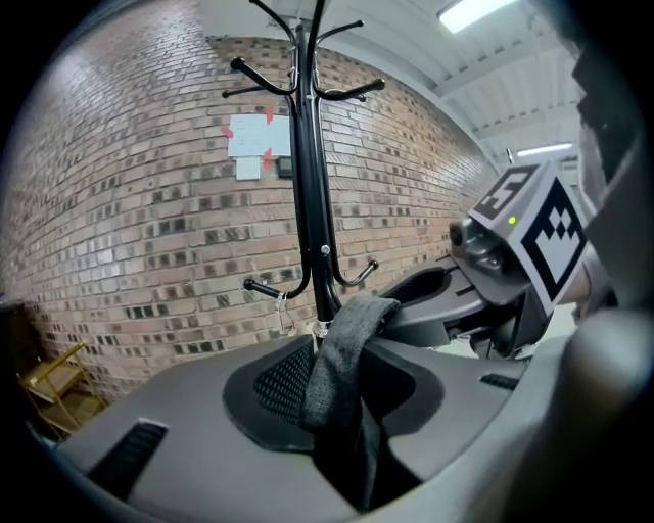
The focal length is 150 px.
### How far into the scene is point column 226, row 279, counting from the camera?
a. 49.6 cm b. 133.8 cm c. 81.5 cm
a

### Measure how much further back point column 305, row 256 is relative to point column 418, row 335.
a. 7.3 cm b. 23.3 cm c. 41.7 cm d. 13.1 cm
d

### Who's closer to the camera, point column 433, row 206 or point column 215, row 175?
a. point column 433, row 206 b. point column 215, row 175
b

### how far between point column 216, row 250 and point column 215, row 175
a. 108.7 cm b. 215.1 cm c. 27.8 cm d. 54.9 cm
c

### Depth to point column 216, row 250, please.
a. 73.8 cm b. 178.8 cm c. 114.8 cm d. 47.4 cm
d

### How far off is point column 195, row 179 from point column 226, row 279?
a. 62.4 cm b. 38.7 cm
b

